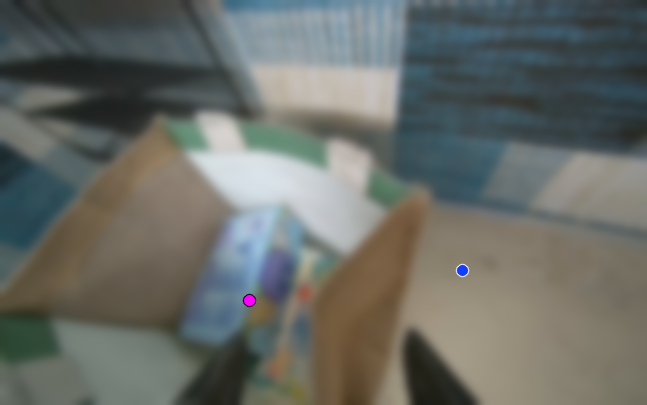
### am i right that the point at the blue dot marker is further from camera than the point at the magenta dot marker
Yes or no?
yes

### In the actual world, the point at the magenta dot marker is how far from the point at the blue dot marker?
0.283 metres

